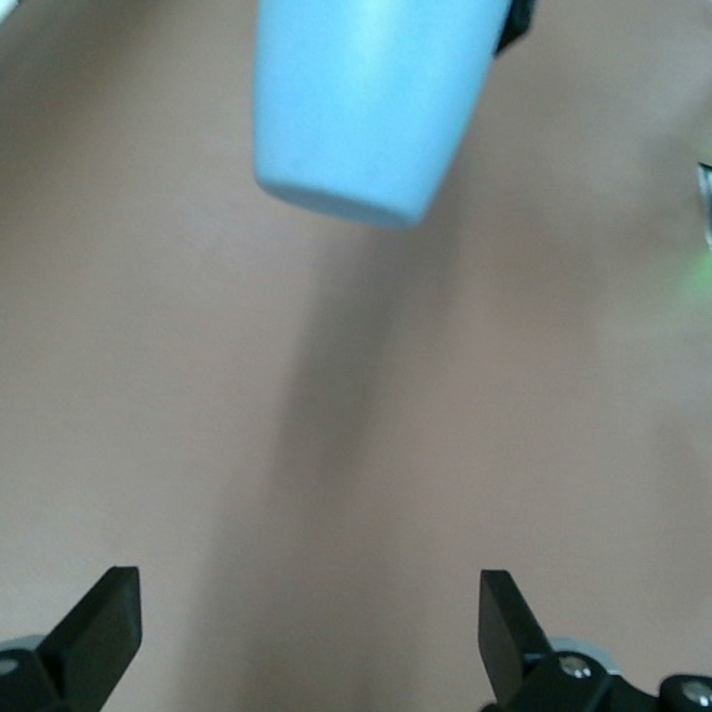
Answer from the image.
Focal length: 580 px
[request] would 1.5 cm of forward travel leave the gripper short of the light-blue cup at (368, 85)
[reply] yes
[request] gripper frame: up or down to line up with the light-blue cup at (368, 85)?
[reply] up
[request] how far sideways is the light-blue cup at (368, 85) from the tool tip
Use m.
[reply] 0.017 to the right
